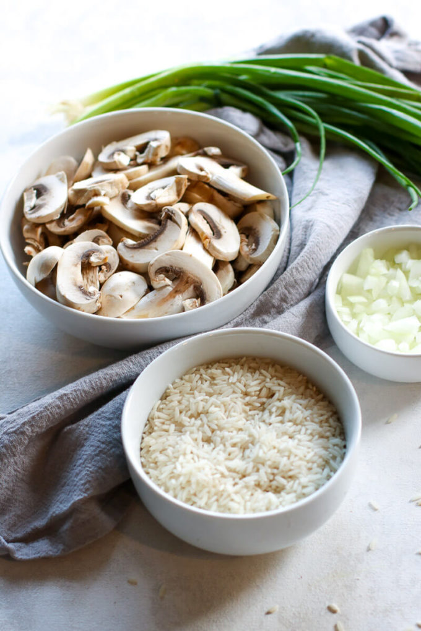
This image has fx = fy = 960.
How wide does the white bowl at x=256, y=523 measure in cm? 12.1
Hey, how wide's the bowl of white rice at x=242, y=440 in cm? 12.6
